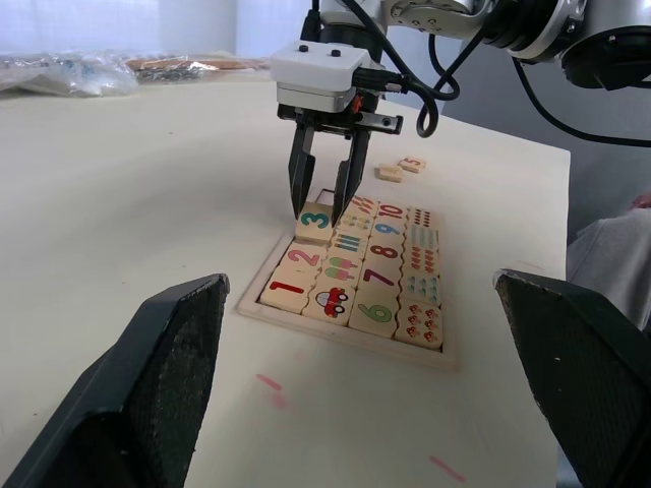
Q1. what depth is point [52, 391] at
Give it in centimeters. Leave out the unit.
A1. 18.7

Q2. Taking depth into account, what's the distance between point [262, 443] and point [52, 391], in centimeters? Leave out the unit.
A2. 10.3

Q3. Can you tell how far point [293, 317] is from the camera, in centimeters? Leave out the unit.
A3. 25.1

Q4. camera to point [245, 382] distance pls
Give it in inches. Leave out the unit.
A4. 8.2

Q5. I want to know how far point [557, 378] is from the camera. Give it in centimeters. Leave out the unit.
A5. 7.8

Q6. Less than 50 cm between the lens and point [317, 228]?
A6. Yes

